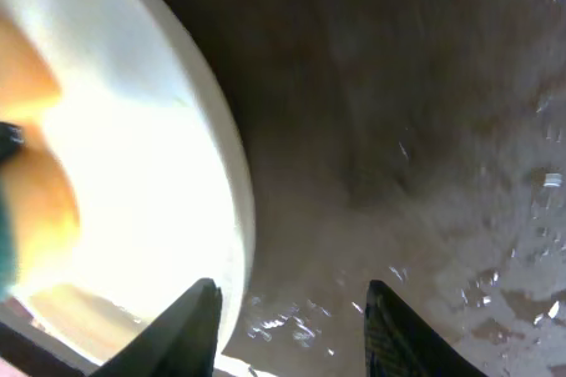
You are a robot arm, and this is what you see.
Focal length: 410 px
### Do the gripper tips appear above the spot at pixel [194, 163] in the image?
No

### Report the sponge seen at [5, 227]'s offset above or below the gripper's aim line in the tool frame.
Down 2.6 cm

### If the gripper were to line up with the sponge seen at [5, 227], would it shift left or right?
Left

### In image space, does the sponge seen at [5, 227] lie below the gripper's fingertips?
No

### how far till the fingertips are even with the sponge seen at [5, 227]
6.3 cm

